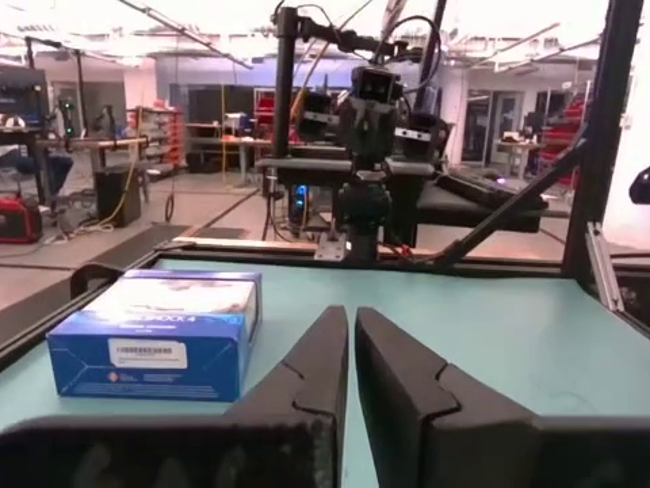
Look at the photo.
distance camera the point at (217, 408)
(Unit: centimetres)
Estimated at 42.7 centimetres.
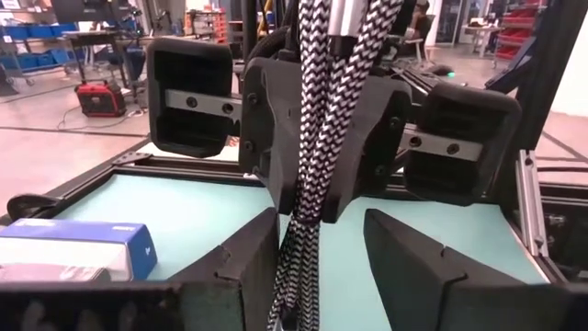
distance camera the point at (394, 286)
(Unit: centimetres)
Estimated at 8.1 centimetres.
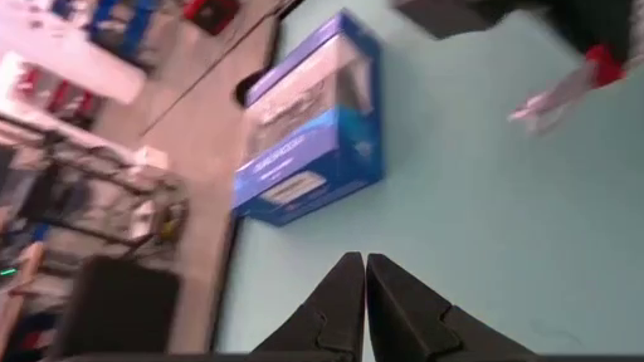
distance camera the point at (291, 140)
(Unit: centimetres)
Estimated at 43.6 centimetres.
